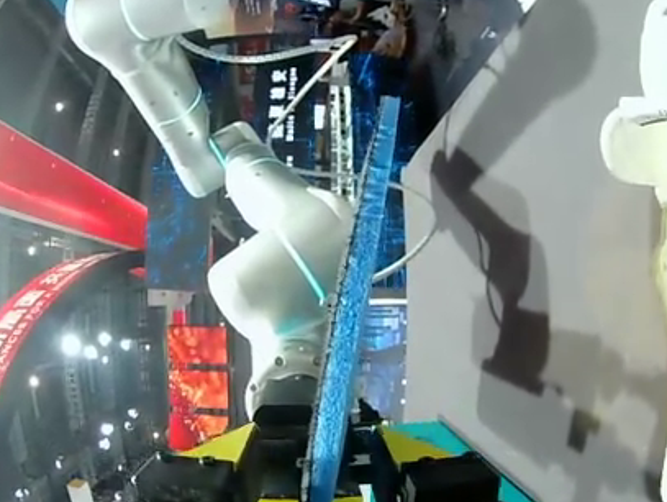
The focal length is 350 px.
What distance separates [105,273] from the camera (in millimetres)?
4103

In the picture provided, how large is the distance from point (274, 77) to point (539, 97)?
2.59m

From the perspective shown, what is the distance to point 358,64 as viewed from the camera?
8.645 ft

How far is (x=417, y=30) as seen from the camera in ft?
8.51

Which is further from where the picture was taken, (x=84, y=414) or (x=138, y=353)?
(x=138, y=353)

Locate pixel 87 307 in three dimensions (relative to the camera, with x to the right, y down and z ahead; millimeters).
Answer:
(-3313, 632, 3780)

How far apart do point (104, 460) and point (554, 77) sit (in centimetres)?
584.6

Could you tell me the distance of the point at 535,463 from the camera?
0.30m

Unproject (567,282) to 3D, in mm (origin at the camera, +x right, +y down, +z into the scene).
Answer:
(248, 25, 306)

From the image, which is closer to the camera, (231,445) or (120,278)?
(231,445)

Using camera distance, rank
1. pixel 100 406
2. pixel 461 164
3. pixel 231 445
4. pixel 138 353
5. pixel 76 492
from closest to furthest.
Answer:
pixel 231 445, pixel 461 164, pixel 76 492, pixel 100 406, pixel 138 353

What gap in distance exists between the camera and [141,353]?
461.6 cm

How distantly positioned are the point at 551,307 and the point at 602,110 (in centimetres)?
22.3

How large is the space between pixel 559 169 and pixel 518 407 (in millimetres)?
296

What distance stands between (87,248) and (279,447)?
192.58 inches

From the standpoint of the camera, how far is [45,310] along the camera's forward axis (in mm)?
3094

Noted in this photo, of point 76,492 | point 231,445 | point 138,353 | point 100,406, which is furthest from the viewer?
point 138,353

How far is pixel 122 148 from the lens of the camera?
4.29 metres

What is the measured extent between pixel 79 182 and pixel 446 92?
380.7cm

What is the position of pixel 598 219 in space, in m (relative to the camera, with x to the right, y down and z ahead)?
(0.252, -0.041, 0.260)

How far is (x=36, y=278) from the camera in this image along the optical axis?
10.194 ft

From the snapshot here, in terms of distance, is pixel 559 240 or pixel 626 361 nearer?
pixel 626 361

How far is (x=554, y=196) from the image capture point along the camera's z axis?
1.086ft
